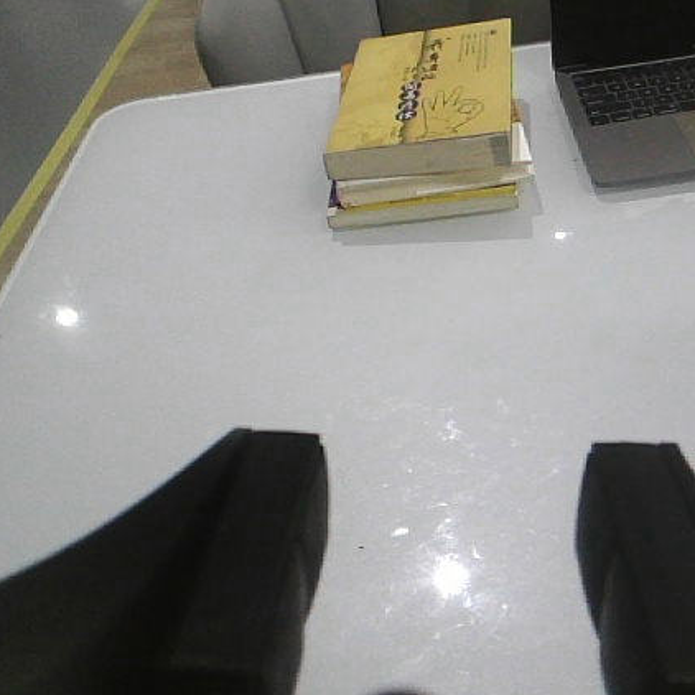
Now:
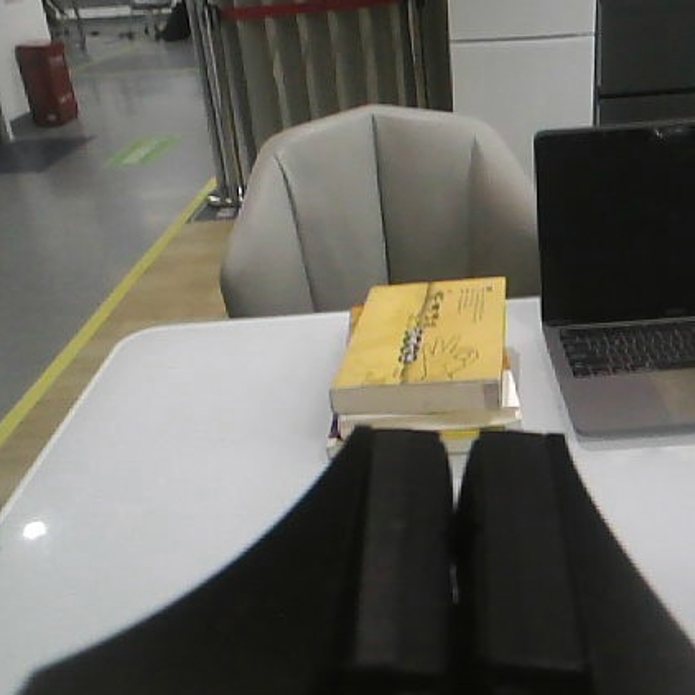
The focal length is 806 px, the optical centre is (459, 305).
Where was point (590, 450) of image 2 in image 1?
[608, 202]
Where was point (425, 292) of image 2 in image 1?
[422, 41]
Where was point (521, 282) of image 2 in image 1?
[528, 31]
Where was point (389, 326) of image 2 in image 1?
[384, 82]
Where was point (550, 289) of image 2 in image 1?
[562, 30]
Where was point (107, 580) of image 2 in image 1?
[114, 360]
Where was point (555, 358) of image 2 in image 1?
[570, 107]
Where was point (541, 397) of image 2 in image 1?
[555, 150]
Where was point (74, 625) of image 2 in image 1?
[86, 404]
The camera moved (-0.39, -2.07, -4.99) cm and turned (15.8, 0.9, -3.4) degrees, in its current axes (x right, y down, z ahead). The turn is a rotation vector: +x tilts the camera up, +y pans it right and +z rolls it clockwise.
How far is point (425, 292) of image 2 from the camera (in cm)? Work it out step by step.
In image 1: (422, 41)
Lens distortion: small
Without the rotation = (422, 41) rotated by (-15.8, -0.9, 3.4) degrees = (420, 270)
Parallax in y = 270 - 292 = -22 px
Pixels from centre = 270 - 305 = -35 px
Depth = (focal length * move down - pixels from centre * move ahead) / parallax = (806 * (-2.07) - (-35) * (-4.99)) / (-22) = (-1668.42 - 174.65) / (-22) = -1843.07 / (-22) = 83.8 cm
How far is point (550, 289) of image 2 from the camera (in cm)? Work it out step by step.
In image 1: (562, 30)
Lens distortion: small
Without the rotation = (562, 30) rotated by (-15.8, -0.9, 3.4) degrees = (553, 268)
Parallax in y = 268 - 289 = -21 px
Pixels from centre = 268 - 305 = -37 px
Depth = (focal length * move down - pixels from centre * move ahead) / parallax = (806 * (-2.07) - (-37) * (-4.99)) / (-21) = (-1668.42 - 184.63) / (-21) = -1853.05 / (-21) = 88.2 cm
